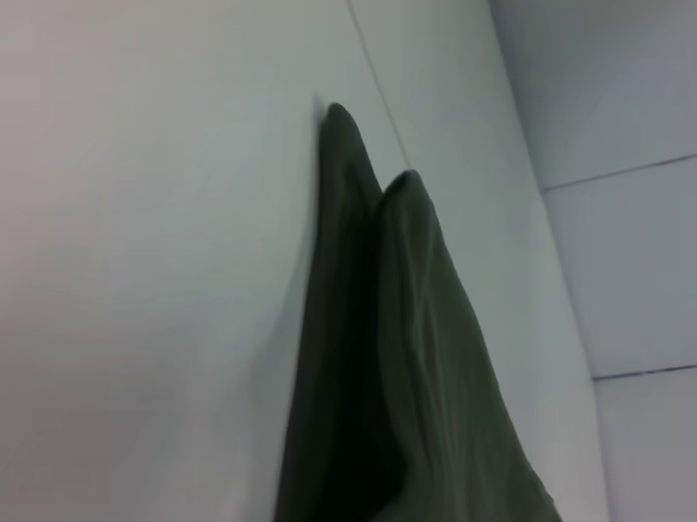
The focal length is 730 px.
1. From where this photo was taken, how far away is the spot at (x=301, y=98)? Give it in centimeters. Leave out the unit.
26.8
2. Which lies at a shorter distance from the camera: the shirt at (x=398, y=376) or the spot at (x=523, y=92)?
shirt at (x=398, y=376)
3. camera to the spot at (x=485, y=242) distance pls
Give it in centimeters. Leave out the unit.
56.2
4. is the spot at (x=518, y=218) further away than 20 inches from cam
Yes
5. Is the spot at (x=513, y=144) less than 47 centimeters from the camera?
No
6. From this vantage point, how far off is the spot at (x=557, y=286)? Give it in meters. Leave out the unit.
0.999
